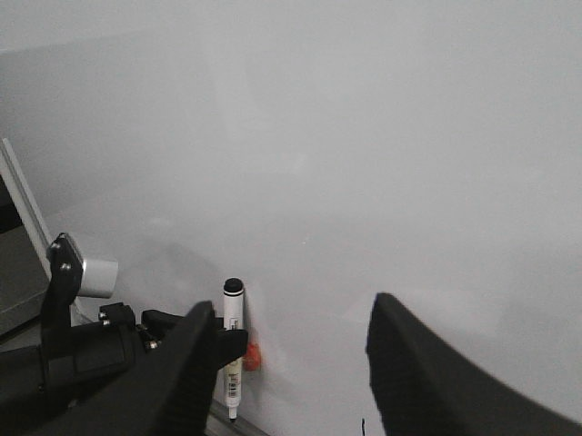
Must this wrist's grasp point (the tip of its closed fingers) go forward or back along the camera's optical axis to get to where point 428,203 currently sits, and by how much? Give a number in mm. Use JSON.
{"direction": "forward", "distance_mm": 91}

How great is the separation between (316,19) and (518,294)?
154mm

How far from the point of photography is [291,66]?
23.1cm

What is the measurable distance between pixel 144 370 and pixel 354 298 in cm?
19.9

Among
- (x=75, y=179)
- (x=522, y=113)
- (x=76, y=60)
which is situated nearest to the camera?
(x=522, y=113)

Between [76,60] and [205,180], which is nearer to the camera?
[205,180]

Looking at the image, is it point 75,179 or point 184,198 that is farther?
point 75,179

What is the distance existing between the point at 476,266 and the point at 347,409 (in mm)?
167

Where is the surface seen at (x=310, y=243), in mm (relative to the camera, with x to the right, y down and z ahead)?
(10, 22, 276)

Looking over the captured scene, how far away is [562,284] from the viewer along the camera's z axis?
181mm

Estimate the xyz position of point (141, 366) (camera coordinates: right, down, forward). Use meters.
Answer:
(-0.028, 0.029, 0.082)

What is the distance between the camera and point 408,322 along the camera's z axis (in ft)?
0.31

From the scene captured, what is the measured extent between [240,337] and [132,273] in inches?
8.59

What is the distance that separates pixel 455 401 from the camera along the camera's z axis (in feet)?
0.22

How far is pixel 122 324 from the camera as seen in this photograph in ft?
0.99

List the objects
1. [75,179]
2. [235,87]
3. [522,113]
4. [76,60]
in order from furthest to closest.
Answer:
[75,179] > [76,60] > [235,87] > [522,113]

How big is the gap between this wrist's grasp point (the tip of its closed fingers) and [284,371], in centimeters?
26.2

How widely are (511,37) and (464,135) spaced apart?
4.0cm

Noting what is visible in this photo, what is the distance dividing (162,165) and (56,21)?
16.0cm

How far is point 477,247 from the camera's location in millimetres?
200

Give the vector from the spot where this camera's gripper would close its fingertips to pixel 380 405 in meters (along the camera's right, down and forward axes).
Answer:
(0.020, 0.015, -0.011)

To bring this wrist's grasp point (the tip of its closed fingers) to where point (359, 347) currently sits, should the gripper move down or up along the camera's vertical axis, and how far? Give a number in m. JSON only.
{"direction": "down", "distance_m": 0.056}

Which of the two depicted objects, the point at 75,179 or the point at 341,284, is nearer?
the point at 341,284

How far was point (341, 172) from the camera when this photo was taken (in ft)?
0.78

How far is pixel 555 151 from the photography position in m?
0.17

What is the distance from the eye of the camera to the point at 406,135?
7.98 inches

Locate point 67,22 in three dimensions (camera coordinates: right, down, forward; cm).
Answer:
(-18.8, -15.4, 37.1)
